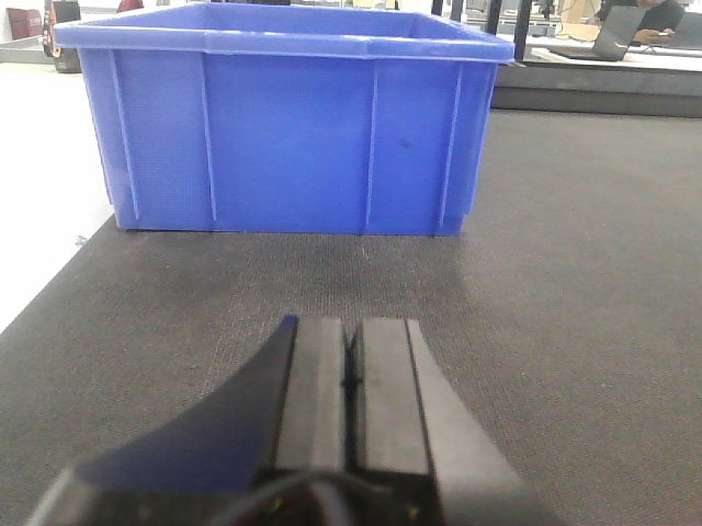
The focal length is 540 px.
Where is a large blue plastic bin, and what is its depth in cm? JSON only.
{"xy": [245, 117], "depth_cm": 43.2}
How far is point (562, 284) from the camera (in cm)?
42.8
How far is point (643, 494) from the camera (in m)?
0.250
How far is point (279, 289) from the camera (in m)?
0.399
